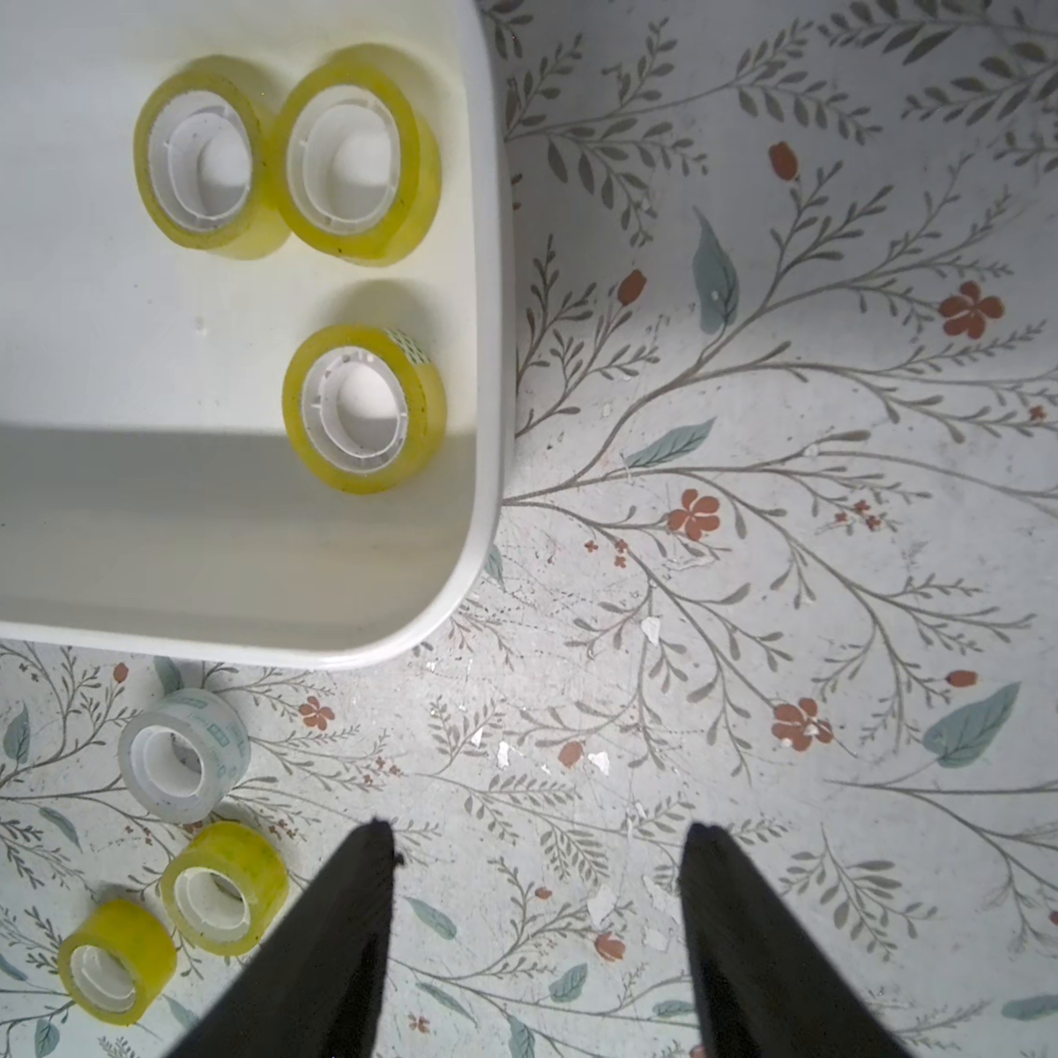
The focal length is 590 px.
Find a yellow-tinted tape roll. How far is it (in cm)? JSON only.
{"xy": [226, 879], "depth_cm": 25.2}
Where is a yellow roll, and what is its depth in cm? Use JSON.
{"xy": [120, 953], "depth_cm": 26.6}
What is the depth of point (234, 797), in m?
0.26
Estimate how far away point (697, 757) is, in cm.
21.0
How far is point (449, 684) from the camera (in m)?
0.22
